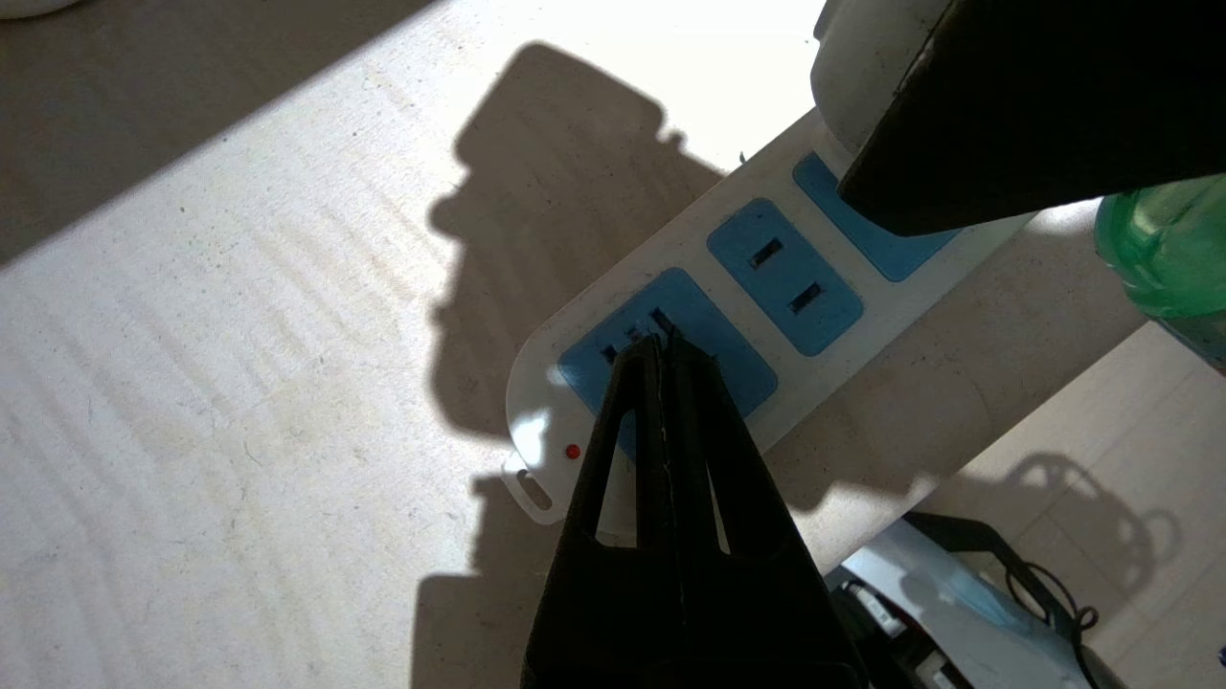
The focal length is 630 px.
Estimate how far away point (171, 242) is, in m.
0.18
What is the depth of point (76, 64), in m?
0.19
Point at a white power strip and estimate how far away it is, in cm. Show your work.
Pixel: (551, 417)
Opposite edges: (665, 225), (813, 407)
Span in pixels = √((813 - 665)² + (407 - 225)²) = 235 px
Actual span ≈ 5.6 cm
Depth = focal length × actual span / span in pixels = 630 × 5.6 / 235 = 15.0 cm
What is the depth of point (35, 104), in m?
0.19
